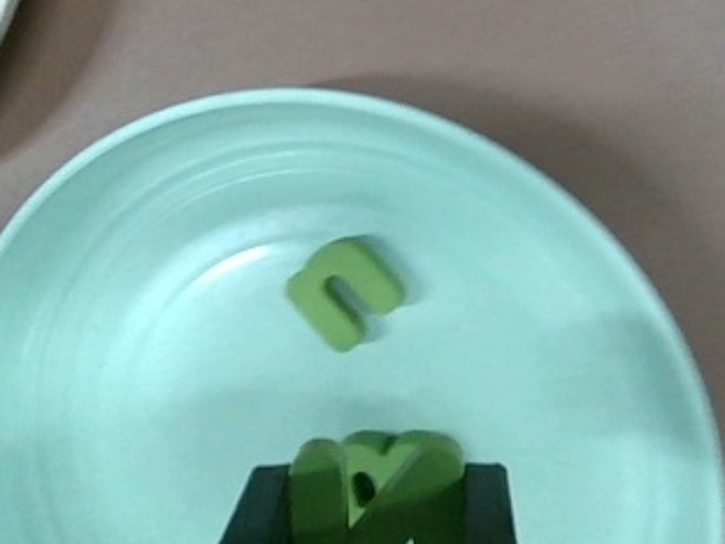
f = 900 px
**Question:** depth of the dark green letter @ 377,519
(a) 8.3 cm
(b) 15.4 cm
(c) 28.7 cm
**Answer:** (b)

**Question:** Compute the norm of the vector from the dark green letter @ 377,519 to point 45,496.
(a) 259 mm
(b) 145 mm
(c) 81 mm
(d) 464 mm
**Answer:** (b)

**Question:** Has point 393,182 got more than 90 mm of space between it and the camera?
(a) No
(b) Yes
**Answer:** (b)

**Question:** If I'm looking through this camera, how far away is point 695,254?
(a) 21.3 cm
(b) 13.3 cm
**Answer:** (a)

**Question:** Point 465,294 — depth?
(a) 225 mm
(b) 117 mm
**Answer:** (a)

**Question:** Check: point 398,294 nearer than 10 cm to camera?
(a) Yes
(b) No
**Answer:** (b)

